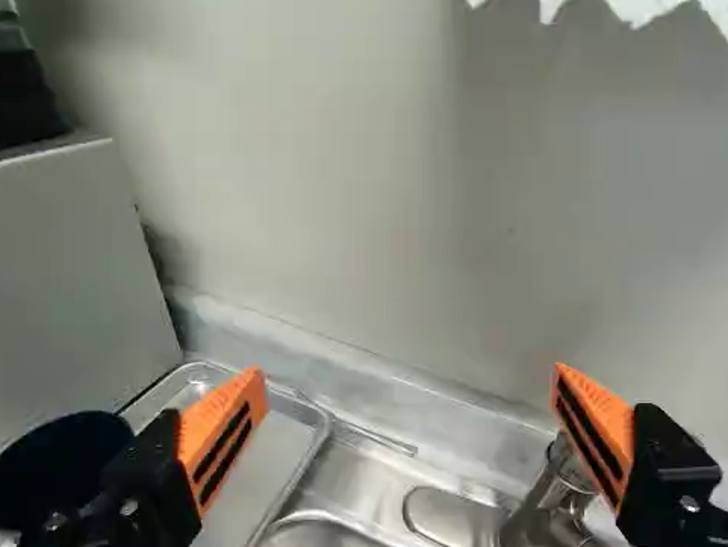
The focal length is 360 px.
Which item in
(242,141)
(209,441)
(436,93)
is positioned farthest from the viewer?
(242,141)

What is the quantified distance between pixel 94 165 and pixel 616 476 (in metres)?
0.453

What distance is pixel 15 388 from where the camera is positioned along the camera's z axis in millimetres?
355

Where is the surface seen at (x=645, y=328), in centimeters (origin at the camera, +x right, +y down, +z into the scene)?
(25.7, 5.0, 30.1)

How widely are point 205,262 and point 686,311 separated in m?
0.549

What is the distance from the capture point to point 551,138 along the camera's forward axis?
272 mm

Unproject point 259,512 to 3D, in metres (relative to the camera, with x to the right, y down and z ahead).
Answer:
(-0.110, 0.255, 0.386)

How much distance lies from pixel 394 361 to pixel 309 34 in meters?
0.350

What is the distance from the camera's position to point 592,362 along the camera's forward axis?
0.340 meters

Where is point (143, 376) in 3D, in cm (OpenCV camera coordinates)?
(-27.5, 13.1, 48.3)

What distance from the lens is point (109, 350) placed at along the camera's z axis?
1.420 ft

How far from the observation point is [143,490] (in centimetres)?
10.9

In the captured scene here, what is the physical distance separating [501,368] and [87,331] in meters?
0.441

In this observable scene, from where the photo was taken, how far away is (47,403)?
0.385 metres

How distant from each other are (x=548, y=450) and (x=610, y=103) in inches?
10.80

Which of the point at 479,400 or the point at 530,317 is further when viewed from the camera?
the point at 479,400

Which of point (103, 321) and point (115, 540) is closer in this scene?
point (115, 540)

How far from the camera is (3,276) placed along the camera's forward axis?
12.84 inches

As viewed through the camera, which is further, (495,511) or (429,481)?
(429,481)

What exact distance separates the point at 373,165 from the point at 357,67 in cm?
8.0

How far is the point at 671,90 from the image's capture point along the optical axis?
0.227 metres

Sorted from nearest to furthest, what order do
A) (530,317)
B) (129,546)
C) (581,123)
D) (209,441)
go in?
(129,546)
(209,441)
(581,123)
(530,317)

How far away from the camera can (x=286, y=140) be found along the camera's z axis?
1.240 feet
